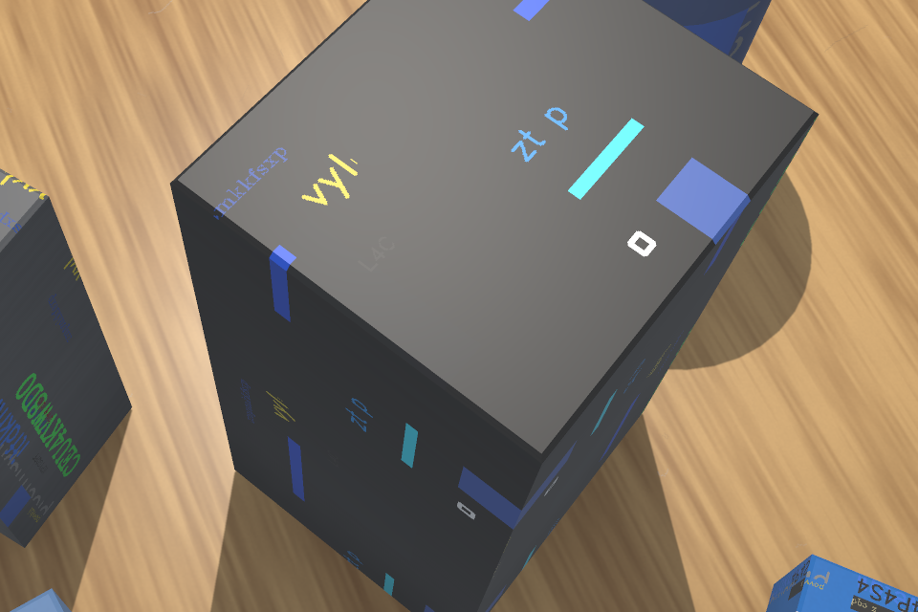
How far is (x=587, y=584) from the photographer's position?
28.5 centimetres

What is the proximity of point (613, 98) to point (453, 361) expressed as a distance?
50 mm

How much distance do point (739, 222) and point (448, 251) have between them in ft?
0.155

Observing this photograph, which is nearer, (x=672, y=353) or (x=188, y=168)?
(x=188, y=168)

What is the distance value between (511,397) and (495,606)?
0.126 meters

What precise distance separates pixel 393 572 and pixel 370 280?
0.106 metres

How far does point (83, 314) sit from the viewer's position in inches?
9.59

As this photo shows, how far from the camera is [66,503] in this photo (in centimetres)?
28.3

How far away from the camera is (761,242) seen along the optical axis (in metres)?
0.328

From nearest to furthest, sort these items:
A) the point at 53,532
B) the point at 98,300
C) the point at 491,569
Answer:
the point at 491,569 → the point at 53,532 → the point at 98,300

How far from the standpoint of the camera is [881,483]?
0.989 ft

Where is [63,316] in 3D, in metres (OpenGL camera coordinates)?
(-0.074, -0.002, -0.236)

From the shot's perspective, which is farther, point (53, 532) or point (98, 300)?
point (98, 300)

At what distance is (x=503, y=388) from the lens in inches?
6.58

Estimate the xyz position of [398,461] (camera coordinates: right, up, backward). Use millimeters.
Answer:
(-10, -25, -203)

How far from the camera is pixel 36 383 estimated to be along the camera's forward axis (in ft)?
0.788

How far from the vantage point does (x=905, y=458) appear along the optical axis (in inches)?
11.99

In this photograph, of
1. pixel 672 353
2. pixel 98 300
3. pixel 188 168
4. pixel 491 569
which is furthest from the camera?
pixel 98 300

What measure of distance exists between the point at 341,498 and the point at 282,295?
7.4cm

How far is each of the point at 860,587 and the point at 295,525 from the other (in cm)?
12.2

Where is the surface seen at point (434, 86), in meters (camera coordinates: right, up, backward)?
(-0.004, 0.032, -0.188)

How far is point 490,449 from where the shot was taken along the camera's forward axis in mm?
172

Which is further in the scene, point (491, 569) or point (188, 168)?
point (491, 569)
